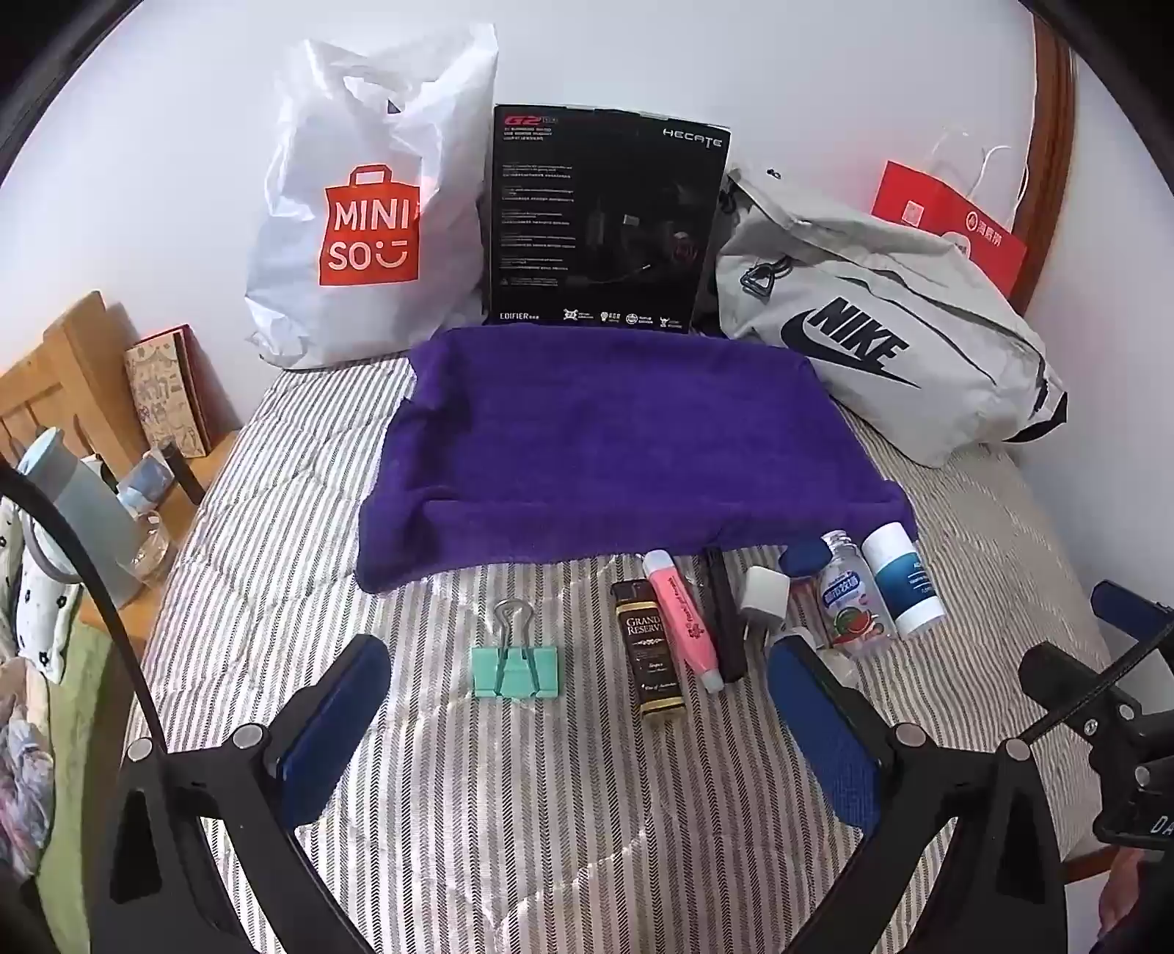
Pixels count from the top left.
nearer of the white ADMD jar and the purple towel = The white ADMD jar
farther from viewpoint the black bar vs the black Hecate box = The black Hecate box
the white Miniso bag located at column 367, row 199-the brown Grand Reserve bottle closer to camera = The brown Grand Reserve bottle
the brown Grand Reserve bottle grip opening = 23 millimetres
the grey Nike bag located at column 881, row 330 depth (from camera) = 318 millimetres
